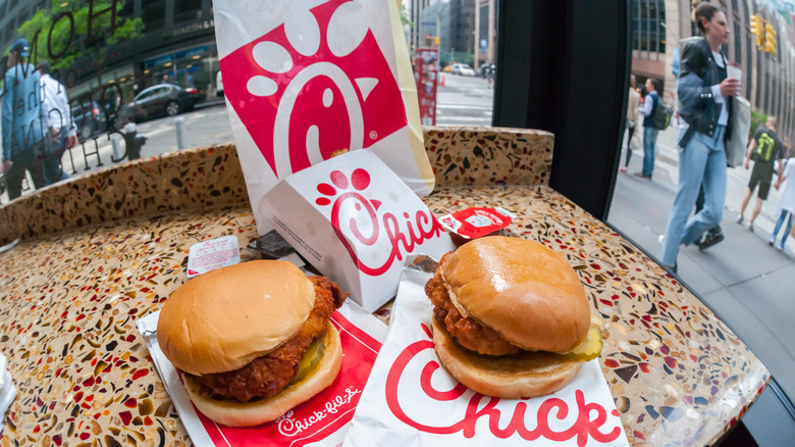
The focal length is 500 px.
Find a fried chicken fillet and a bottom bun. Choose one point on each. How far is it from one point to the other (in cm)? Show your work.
Fried chicken fillet: pixel (279, 358), depth ≈ 32.3 cm
Bottom bun: pixel (275, 402), depth ≈ 31.8 cm
Offset across the image ≈ 2.7 cm
Depth offset = 32.3 - 31.8 = 0.5 cm
Straight-line distance = sqrt(offset across the image^2 + depth offset^2) = sqrt(2.7^2 + 0.5^2) = 2.7 cm
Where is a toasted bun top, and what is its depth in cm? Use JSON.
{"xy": [234, 315], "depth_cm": 32.5}
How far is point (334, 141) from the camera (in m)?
0.464
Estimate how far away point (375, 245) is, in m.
0.413
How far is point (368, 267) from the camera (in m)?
0.405
